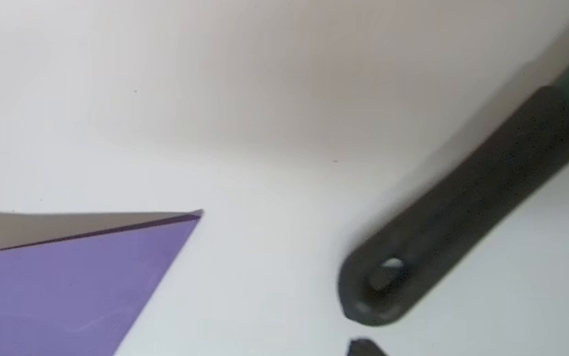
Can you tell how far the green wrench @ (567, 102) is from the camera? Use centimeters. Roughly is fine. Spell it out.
Twenty centimetres
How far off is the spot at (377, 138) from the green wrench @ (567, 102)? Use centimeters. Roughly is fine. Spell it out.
Six centimetres
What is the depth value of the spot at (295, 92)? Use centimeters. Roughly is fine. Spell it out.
Twenty-one centimetres
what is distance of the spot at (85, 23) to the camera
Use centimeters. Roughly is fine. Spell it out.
Twenty-one centimetres
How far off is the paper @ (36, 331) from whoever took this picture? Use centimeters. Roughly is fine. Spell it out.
Twenty-one centimetres
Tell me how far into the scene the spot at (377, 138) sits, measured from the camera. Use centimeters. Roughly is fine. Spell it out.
Twenty-one centimetres
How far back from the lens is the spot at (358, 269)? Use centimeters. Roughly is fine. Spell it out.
Twenty centimetres
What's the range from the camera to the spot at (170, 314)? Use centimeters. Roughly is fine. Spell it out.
Twenty-one centimetres
